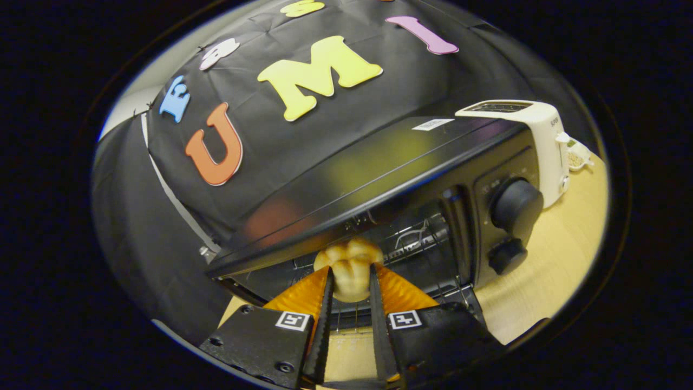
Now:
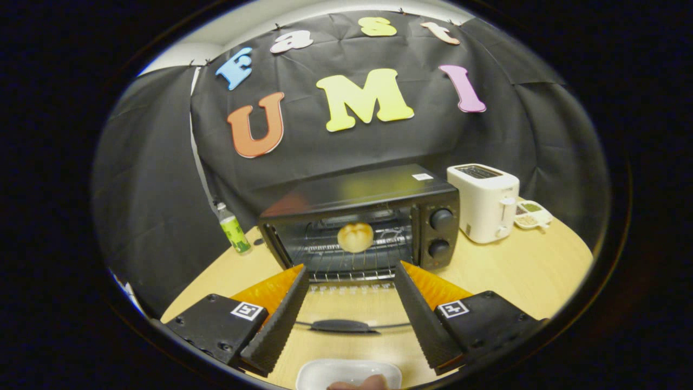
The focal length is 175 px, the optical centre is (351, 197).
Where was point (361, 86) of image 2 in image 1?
[308, 62]
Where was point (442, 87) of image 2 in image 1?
[400, 36]
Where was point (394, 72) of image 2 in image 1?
[339, 38]
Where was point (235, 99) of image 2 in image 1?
[185, 130]
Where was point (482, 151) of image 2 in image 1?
[478, 92]
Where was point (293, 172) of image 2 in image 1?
[270, 183]
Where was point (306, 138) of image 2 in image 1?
[268, 139]
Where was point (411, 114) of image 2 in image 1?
[379, 69]
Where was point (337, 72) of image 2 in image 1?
[276, 59]
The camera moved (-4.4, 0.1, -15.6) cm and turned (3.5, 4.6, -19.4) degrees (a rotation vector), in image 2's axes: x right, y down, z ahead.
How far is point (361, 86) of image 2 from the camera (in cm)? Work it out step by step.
Match in image 1: (308, 62)
Lens distortion: too large to triangulate
Depth by eye ≈ 56.2 cm
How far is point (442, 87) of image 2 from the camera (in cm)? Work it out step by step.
Match in image 1: (400, 36)
Lens distortion: too large to triangulate
Depth by eye ≈ 51.1 cm
